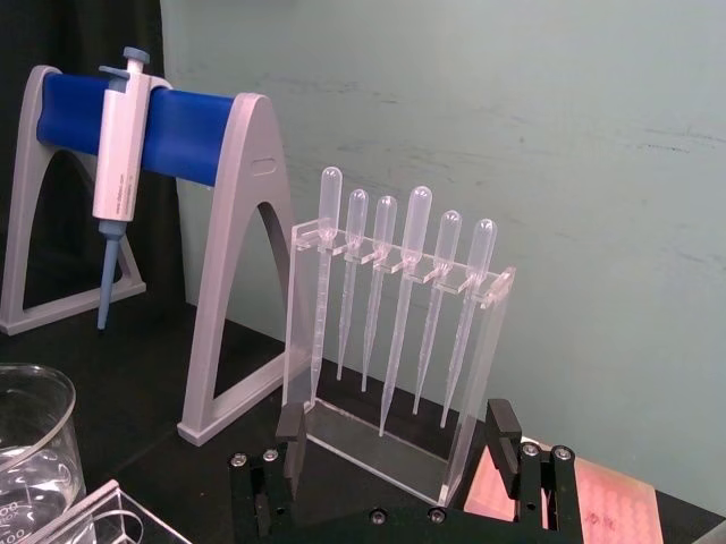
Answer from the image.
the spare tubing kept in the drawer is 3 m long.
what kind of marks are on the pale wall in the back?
it has faint dark scuffs and scratches on it.

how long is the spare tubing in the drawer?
3 m

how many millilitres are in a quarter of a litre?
there are 250 millilitres in a quarter of a litre.

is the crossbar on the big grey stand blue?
yes, the crossbar is blue.

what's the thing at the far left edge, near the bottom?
it's a clear glass beaker.

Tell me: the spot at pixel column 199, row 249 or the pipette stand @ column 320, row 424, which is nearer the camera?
the pipette stand @ column 320, row 424

